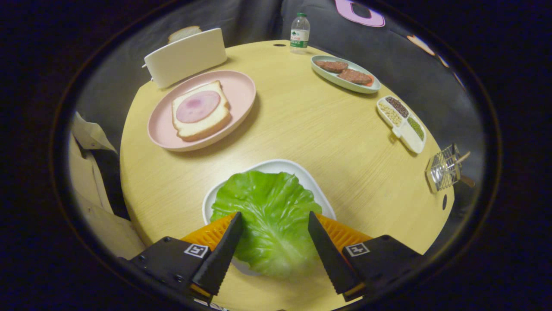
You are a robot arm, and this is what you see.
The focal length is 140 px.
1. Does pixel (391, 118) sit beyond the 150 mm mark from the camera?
yes
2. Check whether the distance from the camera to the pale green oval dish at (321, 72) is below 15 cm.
no
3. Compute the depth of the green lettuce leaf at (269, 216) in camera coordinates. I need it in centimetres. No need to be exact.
That's 13 cm.
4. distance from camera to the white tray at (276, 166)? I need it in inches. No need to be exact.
Its depth is about 7 in.
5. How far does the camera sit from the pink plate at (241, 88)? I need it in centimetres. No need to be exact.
About 22 cm.
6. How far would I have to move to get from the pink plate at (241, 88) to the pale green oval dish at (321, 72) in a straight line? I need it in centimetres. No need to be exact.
Close to 18 cm.
